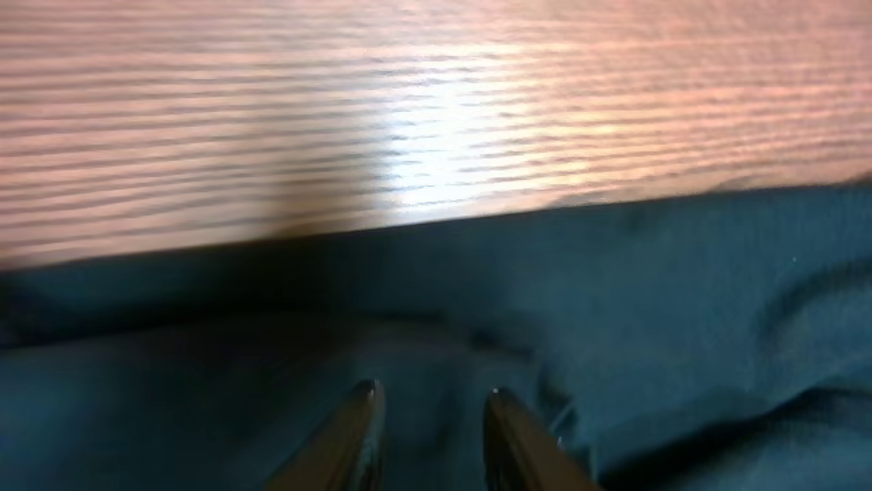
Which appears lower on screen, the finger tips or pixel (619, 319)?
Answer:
the finger tips
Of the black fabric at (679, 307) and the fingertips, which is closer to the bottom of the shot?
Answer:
the fingertips
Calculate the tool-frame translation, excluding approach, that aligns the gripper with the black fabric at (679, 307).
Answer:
95 mm right and 24 mm down
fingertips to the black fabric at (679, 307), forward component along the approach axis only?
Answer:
73 mm
